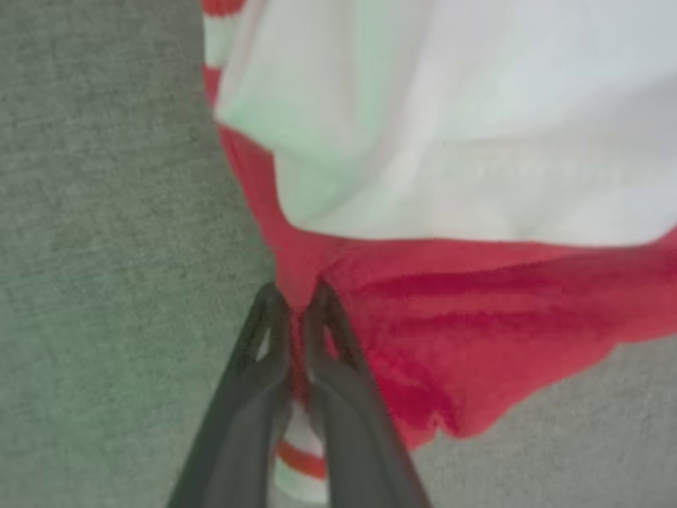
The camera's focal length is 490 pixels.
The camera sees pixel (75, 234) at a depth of 89 millimetres.
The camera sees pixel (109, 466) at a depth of 114 millimetres.
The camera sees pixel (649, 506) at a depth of 189 millimetres.
